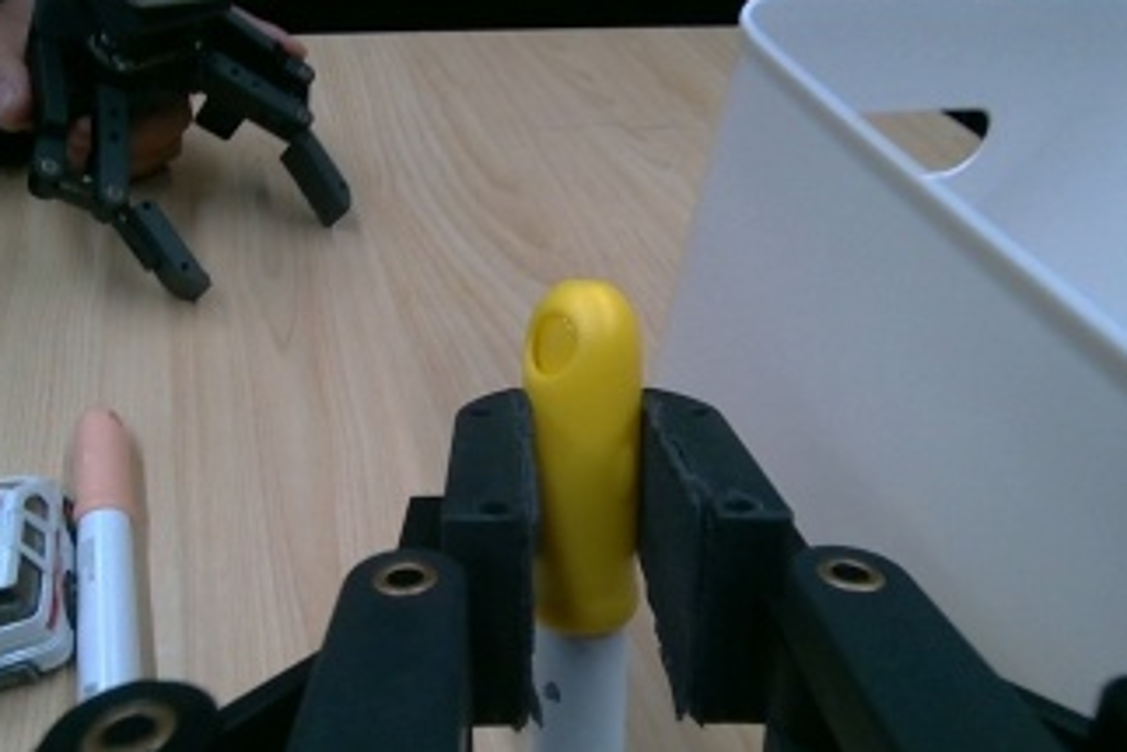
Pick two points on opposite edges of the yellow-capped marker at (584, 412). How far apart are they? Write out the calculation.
Real size ~ 4.9 cm
Edge pixels: (584, 281), (584, 634)
Size in pixels = 634 - 281 = 353 px
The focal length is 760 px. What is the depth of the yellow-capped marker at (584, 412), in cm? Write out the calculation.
Distance from the camera = focal length * real size / size in pixels = 760 * 4.9 / 353 = 10.5 cm
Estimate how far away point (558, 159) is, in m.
0.433
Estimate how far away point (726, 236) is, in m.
0.208
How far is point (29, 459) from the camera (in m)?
0.252
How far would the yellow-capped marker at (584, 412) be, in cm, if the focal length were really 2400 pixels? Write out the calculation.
Distance from the camera = focal length * real size / size in pixels = 2400 * 4.9 / 353 = 33.3 cm
